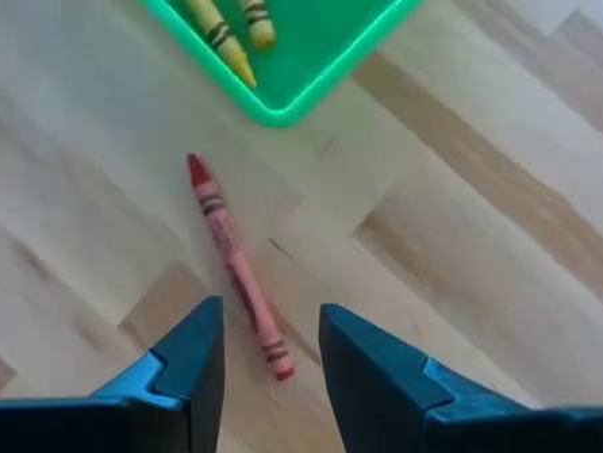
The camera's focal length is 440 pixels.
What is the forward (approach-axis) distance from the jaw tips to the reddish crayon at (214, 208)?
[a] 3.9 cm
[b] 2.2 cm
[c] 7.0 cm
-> c
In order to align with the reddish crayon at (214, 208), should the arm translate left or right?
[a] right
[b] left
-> b
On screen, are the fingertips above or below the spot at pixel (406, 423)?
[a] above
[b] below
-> a
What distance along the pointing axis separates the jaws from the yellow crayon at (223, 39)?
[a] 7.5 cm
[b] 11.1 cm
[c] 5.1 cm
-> a
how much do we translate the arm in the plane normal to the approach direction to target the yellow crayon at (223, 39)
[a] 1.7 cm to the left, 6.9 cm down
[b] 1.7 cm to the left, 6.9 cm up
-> b
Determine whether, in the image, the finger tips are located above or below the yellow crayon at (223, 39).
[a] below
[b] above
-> a
